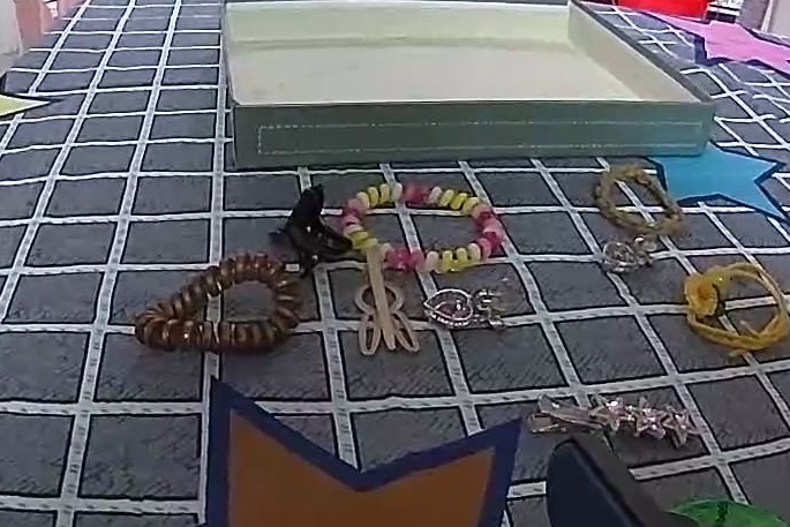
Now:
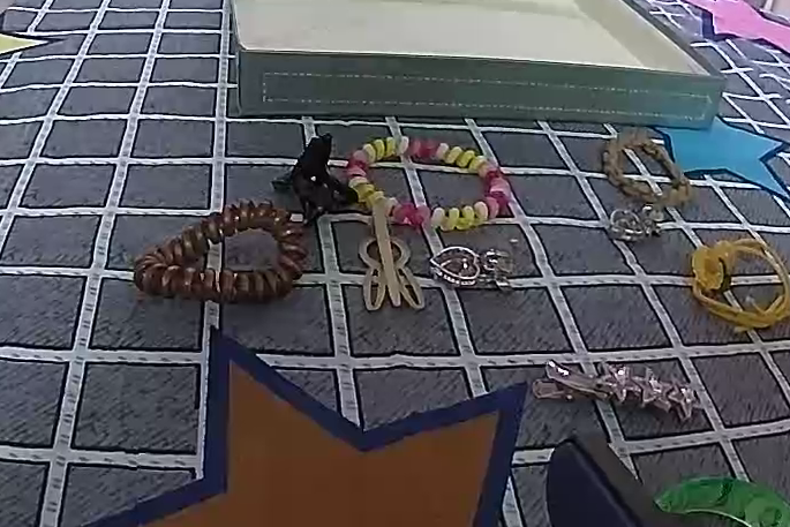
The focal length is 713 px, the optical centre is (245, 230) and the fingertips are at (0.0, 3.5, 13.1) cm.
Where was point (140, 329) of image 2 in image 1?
[142, 381]
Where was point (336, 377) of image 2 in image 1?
[333, 421]
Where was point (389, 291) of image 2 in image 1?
[384, 335]
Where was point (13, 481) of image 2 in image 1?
out of view
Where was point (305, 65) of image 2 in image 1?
[298, 116]
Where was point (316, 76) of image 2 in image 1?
[310, 127]
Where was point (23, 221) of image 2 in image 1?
[28, 280]
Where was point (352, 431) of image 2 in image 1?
[349, 473]
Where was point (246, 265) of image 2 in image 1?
[244, 316]
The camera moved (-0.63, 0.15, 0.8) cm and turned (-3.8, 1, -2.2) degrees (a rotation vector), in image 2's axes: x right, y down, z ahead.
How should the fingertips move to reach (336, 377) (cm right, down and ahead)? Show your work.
In image 1: (333, 421)
Lens distortion: small
Without the rotation = (333, 421) rotated by (3.8, -1, 2.2) degrees = (313, 374)
Disparity in x = 313 - 336 = -23 px
Pixels from centre = 313 - 245 = 68 px
Depth = (focal length × move right - pixels from centre × move ahead) / disparity = (713 × (-0.63) - 68 × 0.8) / (-23) = (-449.19 - 54.4) / (-23) = -503.59 / (-23) = 21.9 cm
Right of the camera = (x - centre x) × depth / focal length = (336 - 245) × 21.9 / 713 = 2.8 cm
Down from the camera = (y - centre y) × depth / focal length = (377 - 230) × 21.9 / 713 = 4.5 cm
Offset = (right, down, depth) - fingertips = (2.8, 4.5, 21.9) - (0.0, 3.5, 13.1) = (2.8, 1.0, 8.8) cm
Between the fingers? no
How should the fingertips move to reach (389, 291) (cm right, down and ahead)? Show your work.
In image 1: (384, 335)
Lens distortion: small
Without the rotation = (384, 335) rotated by (3.8, -1, 2.2) degrees = (367, 292)
Disparity in x = 367 - 389 = -22 px
Pixels from centre = 367 - 245 = 122 px
Depth = (focal length × move right - pixels from centre × move ahead) / disparity = (713 × (-0.63) - 122 × 0.8) / (-22) = (-449.19 - 97.6) / (-22) = -546.79 / (-22) = 24.9 cm
Right of the camera = (x - centre x) × depth / focal length = (389 - 245) × 24.9 / 713 = 5.0 cm
Down from the camera = (y - centre y) × depth / focal length = (291 - 230) × 24.9 / 713 = 2.1 cm
Offset = (right, down, depth) - fingertips = (5.0, 2.1, 24.9) - (0.0, 3.5, 13.1) = (5.0, -1.4, 11.8) cm
Between the fingers? no
